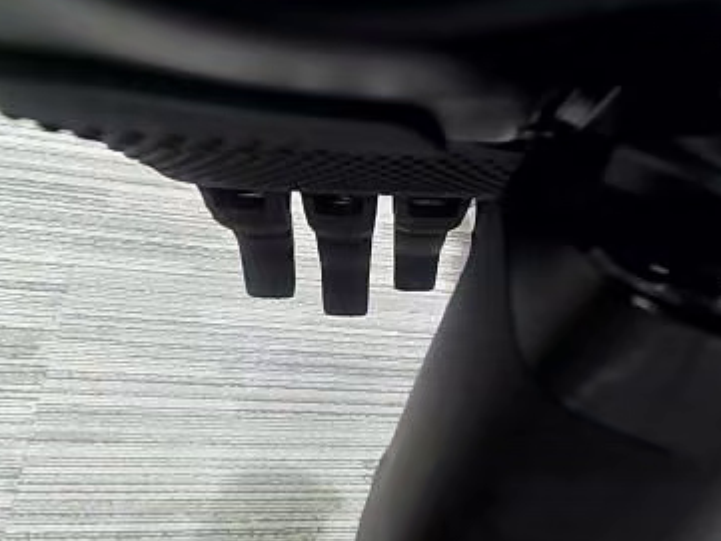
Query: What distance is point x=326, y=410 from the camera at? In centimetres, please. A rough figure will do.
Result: 63 cm
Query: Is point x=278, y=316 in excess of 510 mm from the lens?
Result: Yes
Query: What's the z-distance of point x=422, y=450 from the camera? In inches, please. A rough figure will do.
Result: 3 in
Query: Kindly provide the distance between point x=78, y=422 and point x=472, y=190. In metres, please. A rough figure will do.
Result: 0.61 m
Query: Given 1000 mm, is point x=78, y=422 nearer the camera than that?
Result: Yes
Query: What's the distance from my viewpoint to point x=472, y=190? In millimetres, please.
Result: 78 mm
